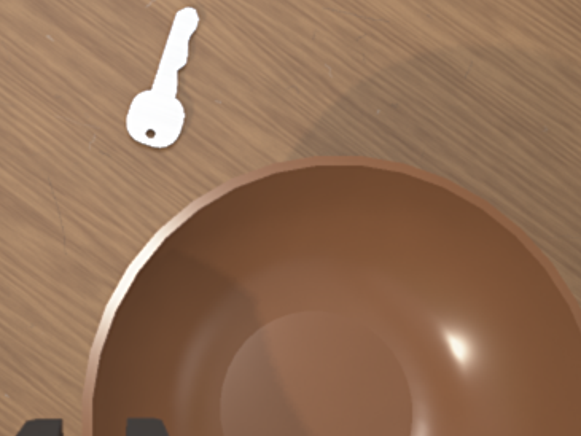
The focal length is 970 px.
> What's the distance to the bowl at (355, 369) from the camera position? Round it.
About 13 inches
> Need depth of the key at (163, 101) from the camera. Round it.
About 13 inches
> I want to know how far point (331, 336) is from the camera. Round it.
About 13 inches
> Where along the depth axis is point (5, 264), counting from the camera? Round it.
About 13 inches
